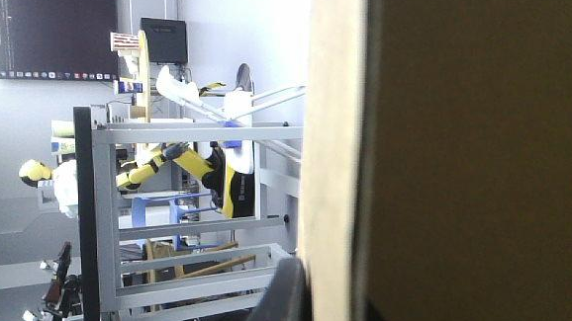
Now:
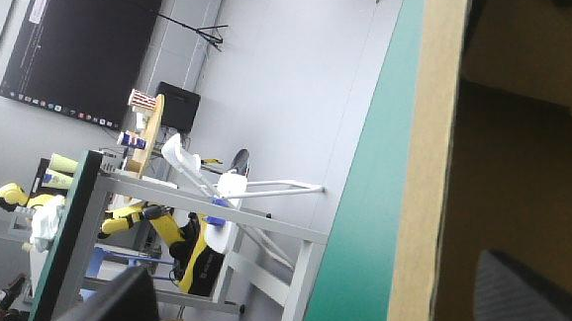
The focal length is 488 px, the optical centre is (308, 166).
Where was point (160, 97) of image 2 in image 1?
[141, 33]
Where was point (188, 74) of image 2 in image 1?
[166, 2]
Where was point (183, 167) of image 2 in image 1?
[183, 99]
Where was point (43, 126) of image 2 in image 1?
[44, 97]
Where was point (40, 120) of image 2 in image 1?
[38, 92]
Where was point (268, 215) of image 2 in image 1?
[285, 124]
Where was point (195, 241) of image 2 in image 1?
[224, 168]
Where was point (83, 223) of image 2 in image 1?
[95, 180]
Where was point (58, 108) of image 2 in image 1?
[52, 74]
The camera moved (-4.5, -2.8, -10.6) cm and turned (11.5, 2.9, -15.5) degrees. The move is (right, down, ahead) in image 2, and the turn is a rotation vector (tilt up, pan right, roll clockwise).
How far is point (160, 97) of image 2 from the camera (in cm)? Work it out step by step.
Same point in image 1: (141, 33)
Lens distortion: small
Corrected for the turn = (141, 33) rotated by (-11.5, -2.9, 15.5) degrees = (149, 90)
Shift in x = 149 - 160 = -11 px
Pixels from centre = 149 - 308 = -159 px
Depth = (focal length * move right - pixels from centre * move ahead) / shift = (488 * (-4.5) - (-159) * (-10.6)) / (-11) = (-2196 - 1685.4) / (-11) = -3881.4 / (-11) = 352.9 cm
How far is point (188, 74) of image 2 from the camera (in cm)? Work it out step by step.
Same point in image 1: (166, 2)
Lens distortion: small
Corrected for the turn = (166, 2) rotated by (-11.5, -2.9, 15.5) degrees = (182, 69)
Shift in x = 182 - 188 = -6 px, too small to triangulate
Depth ~ 618.1 cm
